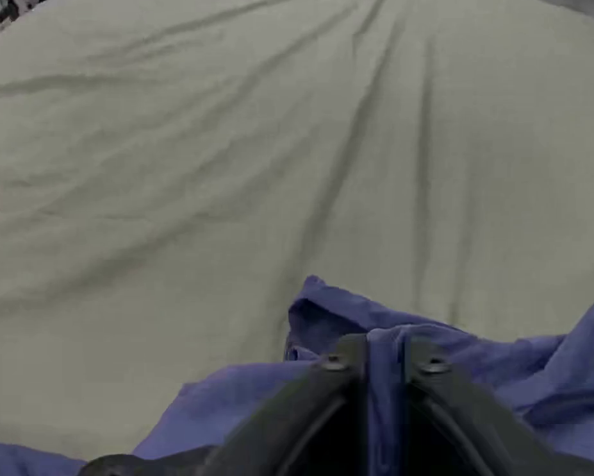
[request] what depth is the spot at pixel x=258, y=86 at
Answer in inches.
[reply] Maybe 16.2 inches.
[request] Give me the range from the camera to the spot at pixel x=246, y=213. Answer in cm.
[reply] The camera is 30.2 centimeters from the spot at pixel x=246, y=213.
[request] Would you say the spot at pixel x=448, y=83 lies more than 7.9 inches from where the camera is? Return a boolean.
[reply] true
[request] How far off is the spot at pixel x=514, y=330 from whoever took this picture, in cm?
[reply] Its depth is about 23.1 centimeters.
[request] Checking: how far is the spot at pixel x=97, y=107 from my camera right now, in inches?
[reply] Around 15.5 inches.
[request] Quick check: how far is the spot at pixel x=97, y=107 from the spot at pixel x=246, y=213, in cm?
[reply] ~26.2 centimeters
